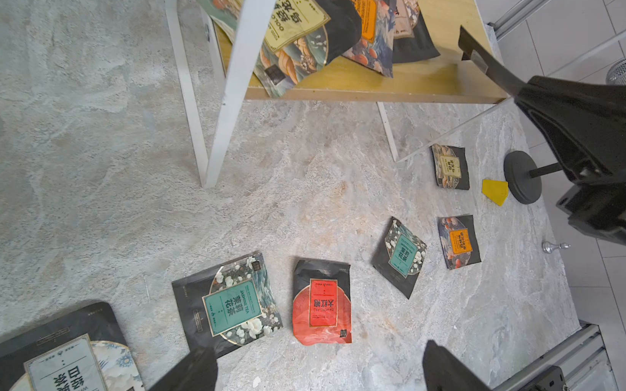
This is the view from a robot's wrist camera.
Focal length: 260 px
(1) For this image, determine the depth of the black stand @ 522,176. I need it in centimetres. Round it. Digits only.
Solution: 52
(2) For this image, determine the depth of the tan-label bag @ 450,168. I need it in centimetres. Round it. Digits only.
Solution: 45
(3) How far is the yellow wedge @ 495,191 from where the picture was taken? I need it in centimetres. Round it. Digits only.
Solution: 48
